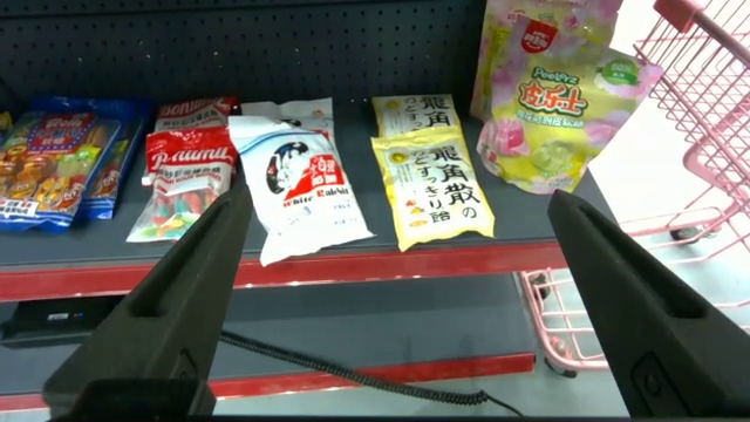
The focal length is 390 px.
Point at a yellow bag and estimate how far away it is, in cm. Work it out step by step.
Position in the image: (434, 191)
Endpoints: (388, 199), (475, 176)
Size in the image = √((475 − 388)² + (199 − 176)²) = 90 px
True size ≈ 11.8 cm
Distance = focal length × true size / size in the image = 390 × 11.8 / 90 = 51.1 cm
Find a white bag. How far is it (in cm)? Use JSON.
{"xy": [308, 211], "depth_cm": 44.0}
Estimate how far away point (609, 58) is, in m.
0.414
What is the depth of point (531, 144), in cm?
47.5
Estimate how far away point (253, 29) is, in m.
0.519
